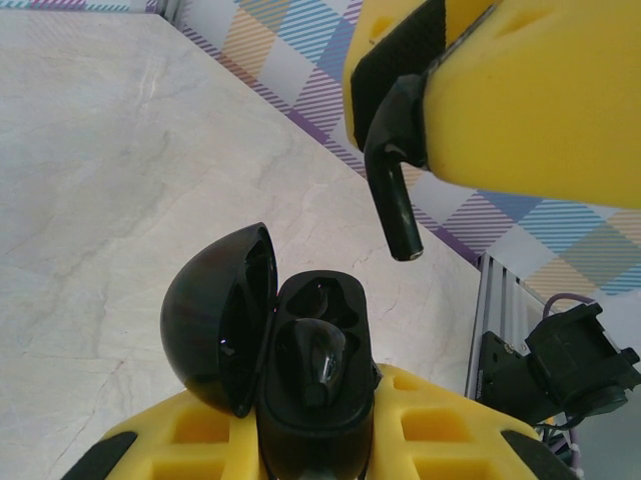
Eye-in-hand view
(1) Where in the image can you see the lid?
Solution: [215, 315]
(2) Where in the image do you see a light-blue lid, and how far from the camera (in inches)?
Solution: Can't see any light-blue lid.
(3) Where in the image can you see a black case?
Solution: [318, 400]
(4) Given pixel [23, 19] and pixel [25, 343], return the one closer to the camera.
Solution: Pixel [25, 343].
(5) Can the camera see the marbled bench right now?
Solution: Yes.
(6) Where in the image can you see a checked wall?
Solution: [300, 60]
